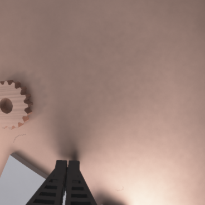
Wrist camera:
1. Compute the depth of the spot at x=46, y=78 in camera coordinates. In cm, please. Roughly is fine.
14
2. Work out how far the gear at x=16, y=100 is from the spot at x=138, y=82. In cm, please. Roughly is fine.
8
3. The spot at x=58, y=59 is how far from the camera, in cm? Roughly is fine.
13
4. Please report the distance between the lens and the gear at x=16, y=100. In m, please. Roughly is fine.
0.13
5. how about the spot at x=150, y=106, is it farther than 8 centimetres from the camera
Yep
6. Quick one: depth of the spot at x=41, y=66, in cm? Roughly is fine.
14
